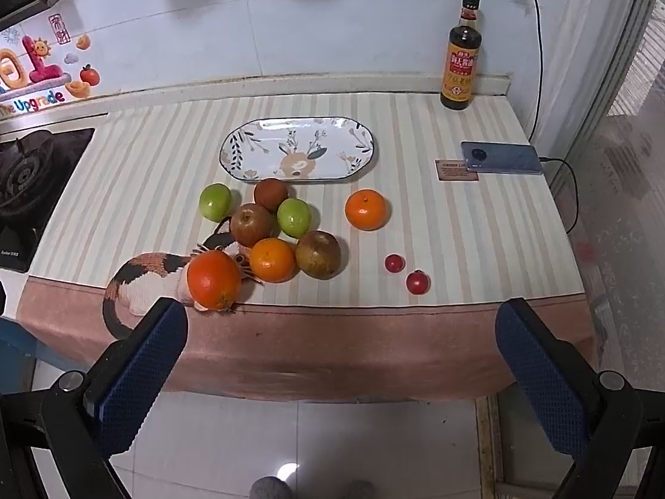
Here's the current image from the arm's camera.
The way the striped cloth at (488,240) must go, vertically in the frame, to land at the oval plate at (285,148) is up.
Horizontal move in the image needed to bring the striped cloth at (488,240) to the oval plate at (285,148): left.
